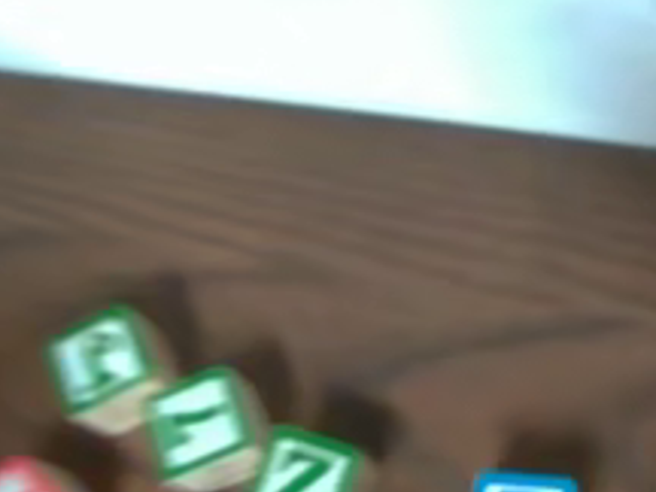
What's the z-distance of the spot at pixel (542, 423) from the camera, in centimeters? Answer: It's 31.9 centimeters away.
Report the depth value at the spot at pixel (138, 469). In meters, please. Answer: The depth is 0.348 meters.
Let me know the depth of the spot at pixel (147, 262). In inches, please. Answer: Roughly 15.0 inches.
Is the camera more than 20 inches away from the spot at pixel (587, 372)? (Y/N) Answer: N
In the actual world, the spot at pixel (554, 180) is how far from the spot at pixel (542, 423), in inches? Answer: 3.6 inches
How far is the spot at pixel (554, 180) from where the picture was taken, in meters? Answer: Looks like 0.353 meters.
